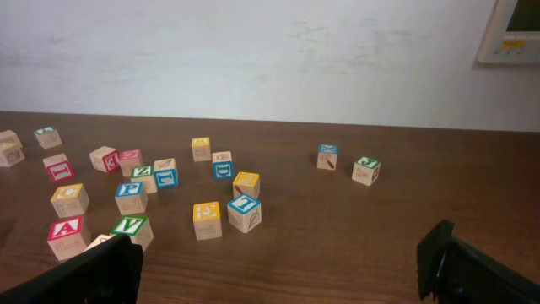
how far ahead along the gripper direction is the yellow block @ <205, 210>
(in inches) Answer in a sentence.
Along the gripper's pointing direction, the yellow block @ <205, 210> lies ahead of the fingertips by 7.9 inches.
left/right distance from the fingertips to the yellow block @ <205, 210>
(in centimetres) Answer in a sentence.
The lateral move that lines the hand up with the yellow block @ <205, 210> is 7.7 centimetres left.
